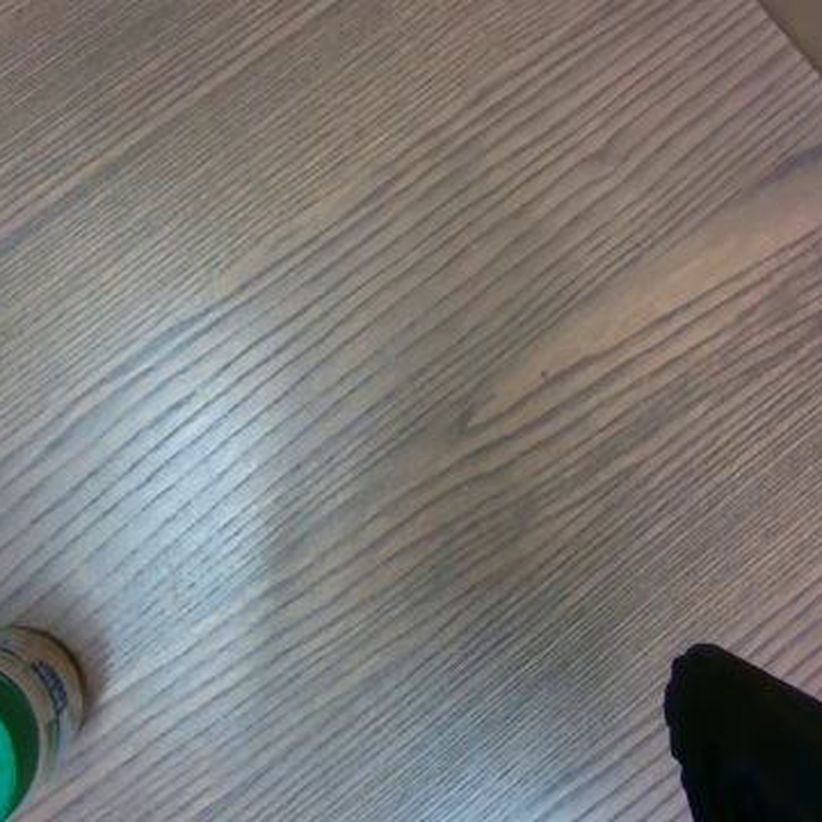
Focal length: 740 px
Which side of the fingers is the green-lidded jar on, and how far over?
[1] left 0.117 m
[2] right 0.117 m
[1]
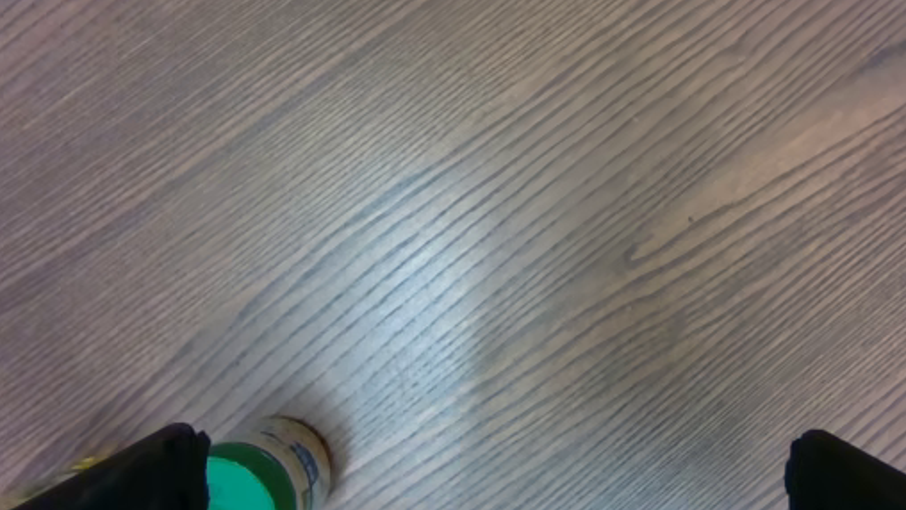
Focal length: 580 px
Which side of the fingers is the green-lidded jar on, and how far over?
[1] right 0.116 m
[2] left 0.116 m
[2]
